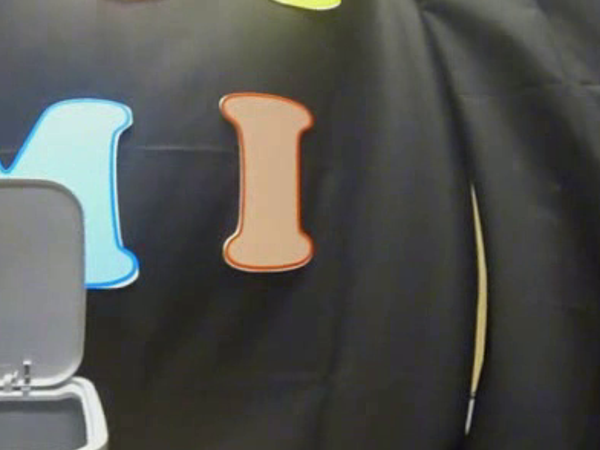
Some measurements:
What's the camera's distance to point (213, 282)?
approximately 67.8 cm
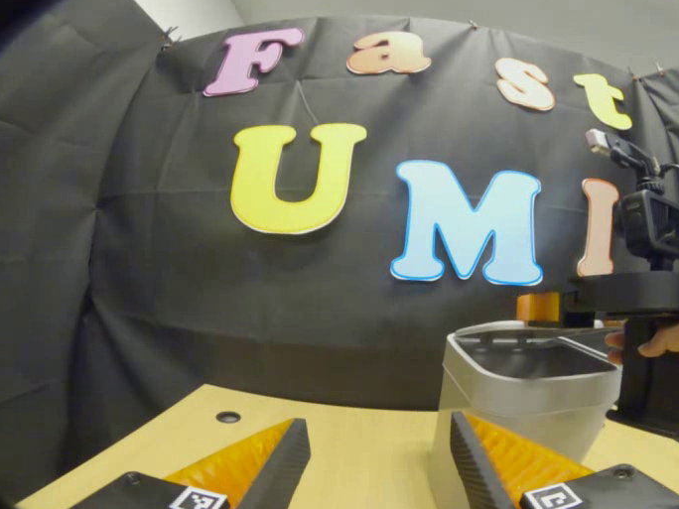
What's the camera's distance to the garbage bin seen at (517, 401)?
approximately 26.0 cm
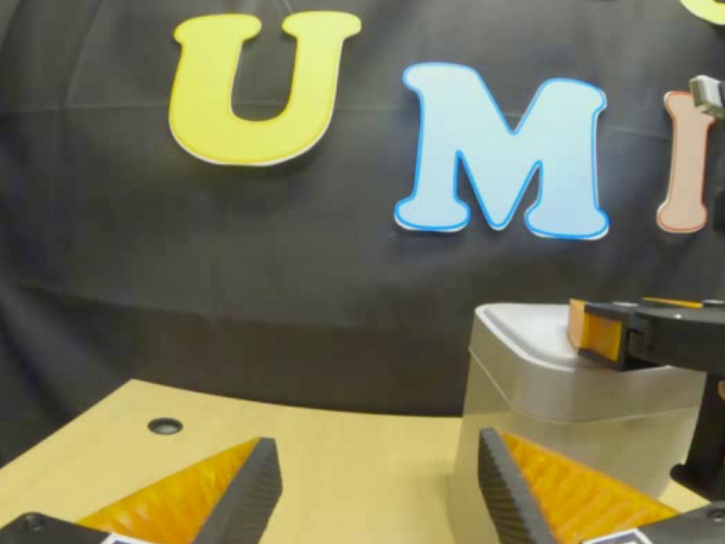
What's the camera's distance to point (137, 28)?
approximately 73.6 cm
